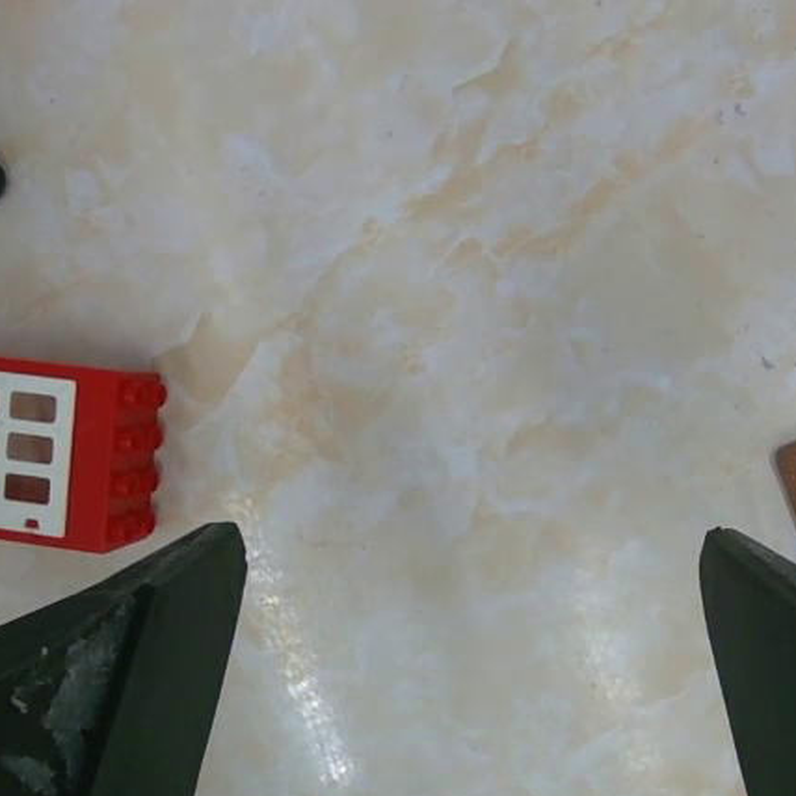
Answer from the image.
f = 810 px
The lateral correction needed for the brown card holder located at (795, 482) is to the right.
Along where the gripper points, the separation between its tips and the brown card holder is nine centimetres.
